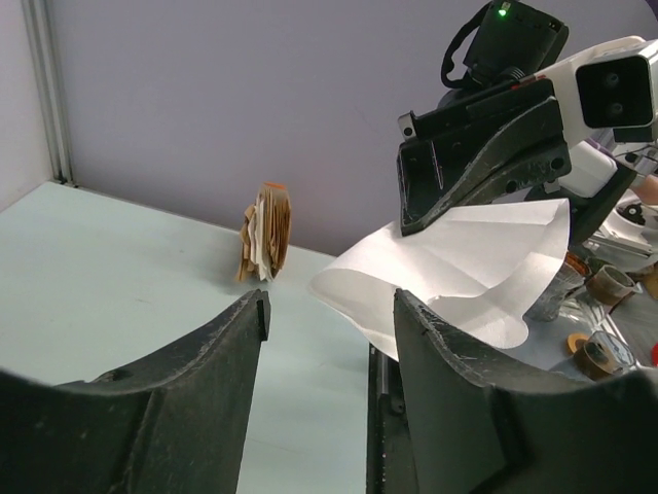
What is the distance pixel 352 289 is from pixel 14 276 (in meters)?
0.678

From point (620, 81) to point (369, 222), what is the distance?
68.2 cm

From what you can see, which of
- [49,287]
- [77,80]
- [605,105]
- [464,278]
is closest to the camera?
[464,278]

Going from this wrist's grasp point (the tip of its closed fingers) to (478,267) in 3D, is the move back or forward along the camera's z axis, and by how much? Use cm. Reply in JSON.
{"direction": "forward", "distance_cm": 3.4}

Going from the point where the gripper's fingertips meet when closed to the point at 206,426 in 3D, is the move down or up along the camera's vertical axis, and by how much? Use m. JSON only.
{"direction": "down", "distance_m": 0.020}

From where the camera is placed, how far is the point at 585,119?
0.805 ft

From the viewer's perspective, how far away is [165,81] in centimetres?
76.1

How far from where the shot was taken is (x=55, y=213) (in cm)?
76.2

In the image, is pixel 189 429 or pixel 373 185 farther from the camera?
pixel 373 185

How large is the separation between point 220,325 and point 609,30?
820 millimetres

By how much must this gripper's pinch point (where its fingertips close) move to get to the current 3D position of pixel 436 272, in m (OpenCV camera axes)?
(0.050, -0.007, 0.038)

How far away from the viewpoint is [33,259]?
2.173 ft

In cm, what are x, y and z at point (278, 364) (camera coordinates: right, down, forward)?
(-8.6, 18.0, 63.1)

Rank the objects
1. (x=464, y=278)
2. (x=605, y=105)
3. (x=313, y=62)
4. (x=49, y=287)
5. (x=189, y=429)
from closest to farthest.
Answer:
(x=189, y=429) → (x=464, y=278) → (x=605, y=105) → (x=49, y=287) → (x=313, y=62)

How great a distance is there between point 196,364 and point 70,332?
0.617 metres

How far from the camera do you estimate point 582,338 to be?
0.867 metres

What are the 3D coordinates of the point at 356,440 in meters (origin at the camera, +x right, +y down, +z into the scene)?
(0.033, 0.270, 0.565)

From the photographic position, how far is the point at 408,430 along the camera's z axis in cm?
59.2

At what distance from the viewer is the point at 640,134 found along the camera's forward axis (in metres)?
0.233

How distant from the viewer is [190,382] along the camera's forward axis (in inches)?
2.98

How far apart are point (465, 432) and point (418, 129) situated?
23.5cm

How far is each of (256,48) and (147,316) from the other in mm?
496

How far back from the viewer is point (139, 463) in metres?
0.061

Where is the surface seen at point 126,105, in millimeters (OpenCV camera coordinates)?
(-410, -288, 795)

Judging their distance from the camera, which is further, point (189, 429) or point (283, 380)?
point (283, 380)

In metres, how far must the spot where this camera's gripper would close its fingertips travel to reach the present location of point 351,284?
0.035

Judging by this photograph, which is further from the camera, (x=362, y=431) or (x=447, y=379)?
(x=362, y=431)
